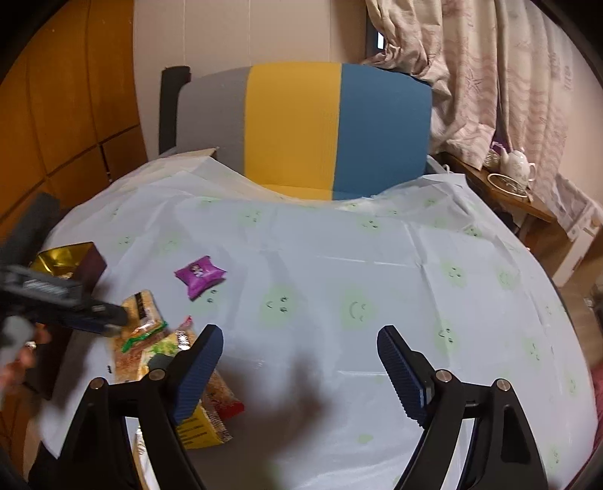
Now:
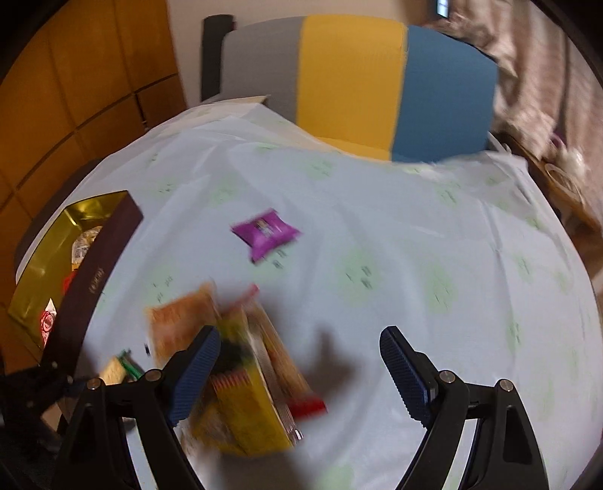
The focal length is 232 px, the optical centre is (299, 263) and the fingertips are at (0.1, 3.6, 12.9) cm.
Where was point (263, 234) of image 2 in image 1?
[197, 277]
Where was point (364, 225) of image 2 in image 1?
[285, 262]
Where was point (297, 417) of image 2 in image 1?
[223, 418]
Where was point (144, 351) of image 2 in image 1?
[108, 372]
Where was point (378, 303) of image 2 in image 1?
[294, 325]
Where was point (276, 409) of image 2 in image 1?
[207, 413]
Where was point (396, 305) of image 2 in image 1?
[310, 325]
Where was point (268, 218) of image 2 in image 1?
[202, 263]
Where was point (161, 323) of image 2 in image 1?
[121, 349]
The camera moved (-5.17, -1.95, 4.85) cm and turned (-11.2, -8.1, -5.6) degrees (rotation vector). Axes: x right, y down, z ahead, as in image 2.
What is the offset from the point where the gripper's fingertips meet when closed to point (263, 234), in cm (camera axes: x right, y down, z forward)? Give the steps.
In image 1: (197, 277)
Lens distortion: too large to triangulate
Estimated depth: about 23.1 cm
Right of the camera = (x - centre x) * depth / focal length = (263 - 299) * 23.1 / 232 = -3.6 cm
Down from the camera = (y - centre y) * depth / focal length = (234 - 263) * 23.1 / 232 = -2.9 cm
From the fingertips = (right, down, depth) - fingertips = (-3.6, -2.9, 23.1) - (0.1, 3.6, 12.9) = (-3.7, -6.5, 10.2) cm
Is that point where the fingertips would close? no
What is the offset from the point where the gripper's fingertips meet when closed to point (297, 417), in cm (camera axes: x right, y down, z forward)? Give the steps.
In image 1: (223, 418)
Lens distortion: too large to triangulate
Estimated depth: about 14.4 cm
Right of the camera: about -0.1 cm
Down from the camera: about 11.3 cm
From the fingertips = (right, down, depth) - fingertips = (-0.1, 11.3, 14.4) - (0.1, 3.6, 12.9) = (-0.2, 7.7, 1.5) cm
Is that point where the fingertips would close? no
